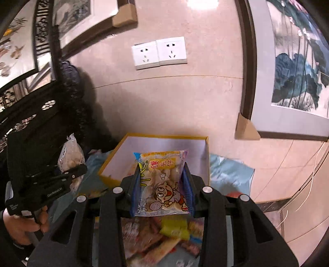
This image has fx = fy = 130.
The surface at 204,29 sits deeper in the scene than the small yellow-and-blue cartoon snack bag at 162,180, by 14.7 centimeters.
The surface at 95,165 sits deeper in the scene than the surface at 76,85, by 15.1 centimeters.
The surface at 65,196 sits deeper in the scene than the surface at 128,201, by 29.1 centimeters.
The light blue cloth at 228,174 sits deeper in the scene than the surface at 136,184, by 30.5 centimeters.
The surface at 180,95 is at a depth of 39.4 centimeters.
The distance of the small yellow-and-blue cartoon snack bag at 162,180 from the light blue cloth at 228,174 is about 38.7 centimeters.
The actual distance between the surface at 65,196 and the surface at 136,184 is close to 52.0 centimeters.
